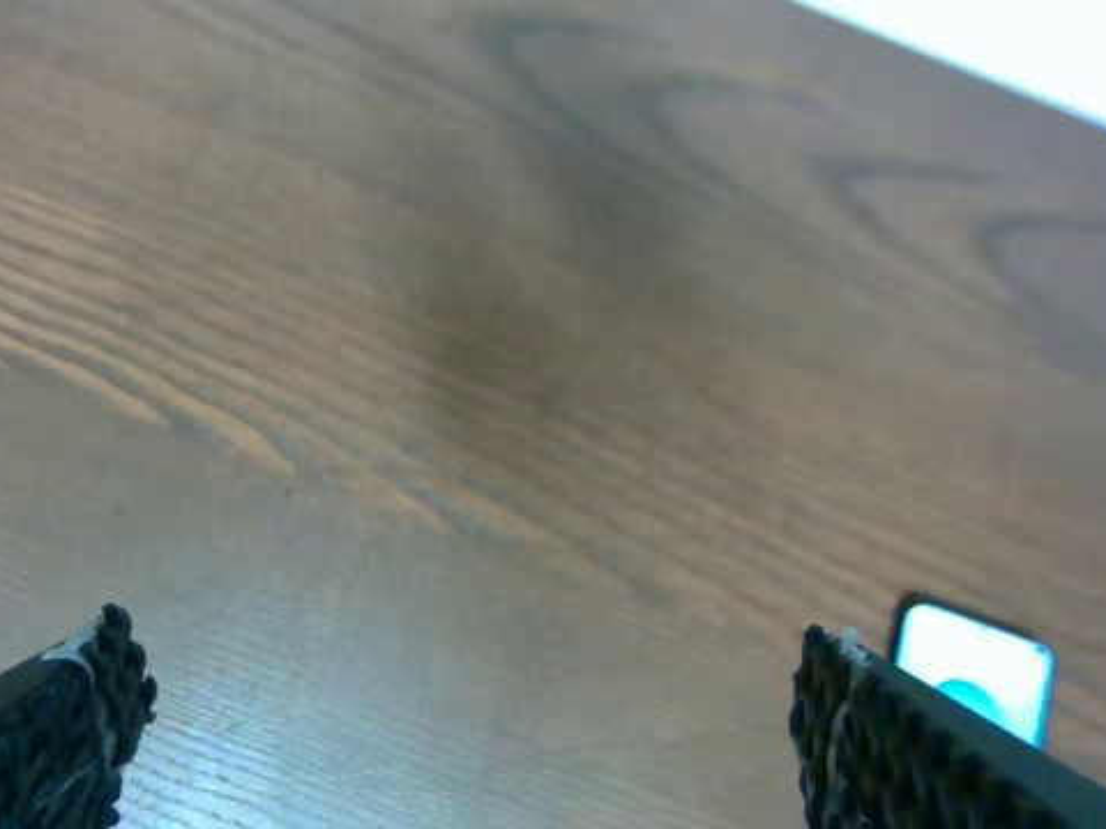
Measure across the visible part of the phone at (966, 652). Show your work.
Real size ~ 8.1 cm
Edges: (897, 611), (1050, 701)
Size in pixels = sqrt((1050 - 897)**2 + (701 - 611)**2) = 178 px
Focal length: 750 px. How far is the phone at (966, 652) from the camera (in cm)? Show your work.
Distance from the camera = focal length * real size / size in pixels = 750 * 8.1 / 178 = 34.1 cm
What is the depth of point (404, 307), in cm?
35.7
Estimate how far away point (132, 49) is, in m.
0.37
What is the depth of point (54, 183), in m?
0.35
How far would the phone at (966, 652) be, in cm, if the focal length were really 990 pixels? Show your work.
Distance from the camera = focal length * real size / size in pixels = 990 * 8.1 / 178 = 45.1 cm
